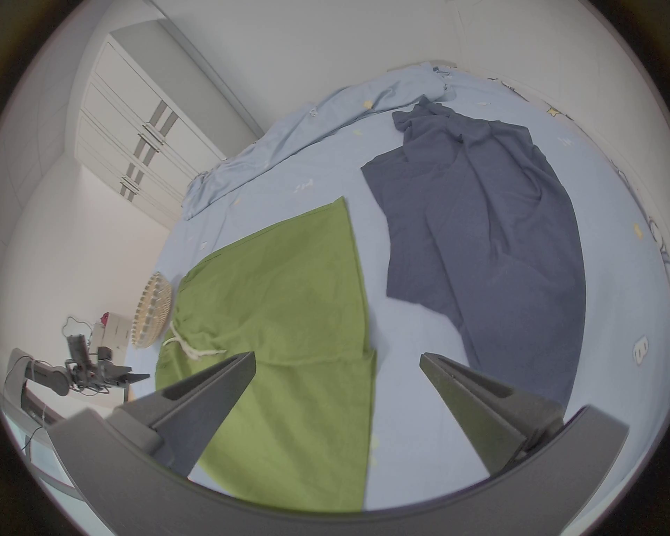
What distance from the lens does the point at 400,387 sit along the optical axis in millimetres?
150

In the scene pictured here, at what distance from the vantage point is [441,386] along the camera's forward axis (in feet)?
0.218

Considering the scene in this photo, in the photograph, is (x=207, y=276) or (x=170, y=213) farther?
(x=170, y=213)

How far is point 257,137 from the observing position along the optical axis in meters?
1.321

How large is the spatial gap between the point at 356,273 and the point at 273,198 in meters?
0.332

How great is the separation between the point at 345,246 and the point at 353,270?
4.3cm

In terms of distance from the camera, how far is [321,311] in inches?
8.38

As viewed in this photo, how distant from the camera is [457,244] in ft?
0.578

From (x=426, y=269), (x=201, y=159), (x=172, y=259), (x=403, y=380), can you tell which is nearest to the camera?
(x=403, y=380)

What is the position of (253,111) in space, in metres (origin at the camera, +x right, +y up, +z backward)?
(-0.672, 1.309, -1.135)

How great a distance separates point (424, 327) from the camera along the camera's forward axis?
167 millimetres

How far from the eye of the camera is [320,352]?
0.185 metres

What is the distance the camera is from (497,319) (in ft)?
0.410

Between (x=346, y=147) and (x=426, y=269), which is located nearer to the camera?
(x=426, y=269)

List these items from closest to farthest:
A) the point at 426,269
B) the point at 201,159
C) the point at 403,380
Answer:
the point at 403,380
the point at 426,269
the point at 201,159

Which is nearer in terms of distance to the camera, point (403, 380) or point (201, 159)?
point (403, 380)

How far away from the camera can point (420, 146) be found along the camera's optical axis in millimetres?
267

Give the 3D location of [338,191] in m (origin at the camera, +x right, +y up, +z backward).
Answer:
(0.007, 0.144, -0.327)

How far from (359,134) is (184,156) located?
1401mm

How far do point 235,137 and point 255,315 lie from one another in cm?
153.2

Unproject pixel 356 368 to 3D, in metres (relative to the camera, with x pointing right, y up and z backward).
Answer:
(0.023, -0.101, -0.169)

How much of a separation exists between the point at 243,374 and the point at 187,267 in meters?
0.633

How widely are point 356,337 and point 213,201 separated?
0.863m
